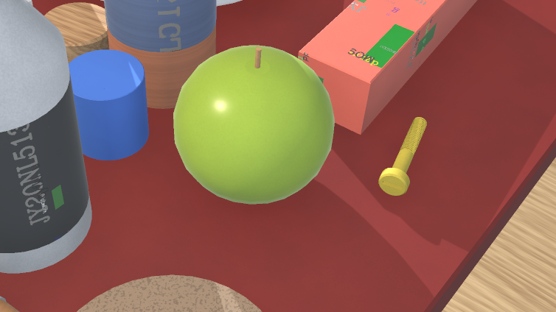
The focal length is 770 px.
What distance is the bolt located at x=397, y=174 from the camera at (inches)? No need to be exact. 15 in.
What distance is the box located at x=390, y=35 from the camera at (inches)? No need to be exact. 17 in.
What distance is the point at x=192, y=173 from the camera at (inches)? No need to be exact. 14 in.
What distance is the point at x=302, y=49 from the camera at (inches)? No need to be exact. 16 in.
What distance is the cylinder located at x=110, y=104 from the camera at (inches)? No need to be exact. 15 in.
